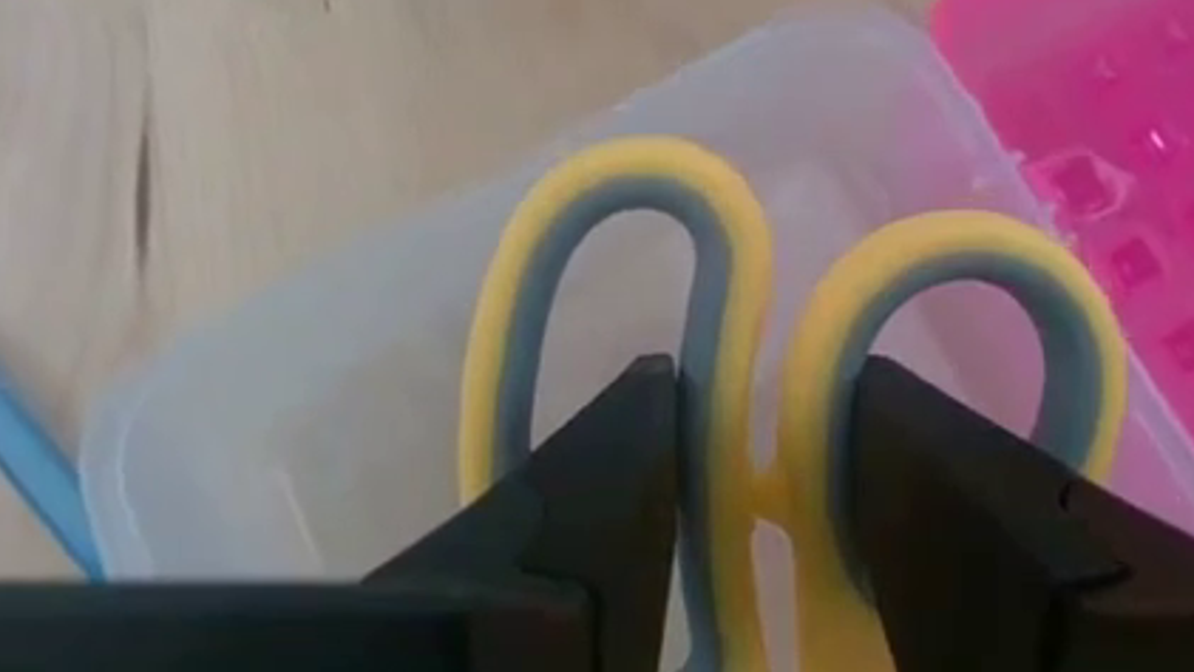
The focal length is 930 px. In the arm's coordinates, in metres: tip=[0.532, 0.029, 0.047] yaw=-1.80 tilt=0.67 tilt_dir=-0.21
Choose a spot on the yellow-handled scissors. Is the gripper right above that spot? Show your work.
Yellow-handled scissors: at (750, 287)
Going straight down, the gripper lands at: (765, 412)
Offset right in the picture ≈ -0.002 m
Offset up in the picture ≈ 0.012 m
Picture right, in the arm's axes = (cos(yaw), sin(yaw)) = (cos(-1.80), sin(-1.80)) = (-0.227, -0.974)
Picture up, in the arm's axes = (-sin(yaw), cos(yaw)) = (0.974, -0.227)
Move = offset right · picture right + offset up · picture up = -0.002 · (-0.227, -0.974) + 0.012 · (0.974, -0.227) = (0.012, -0.001) m
New position = tip + move = (0.532, 0.029) + (0.012, -0.001) = (0.544, 0.028) m
Length of the move = √(0.012² + (-0.001)²) = 0.012 m
Lined up (within 0.02 m)? 0.012 < 0.02, so yes
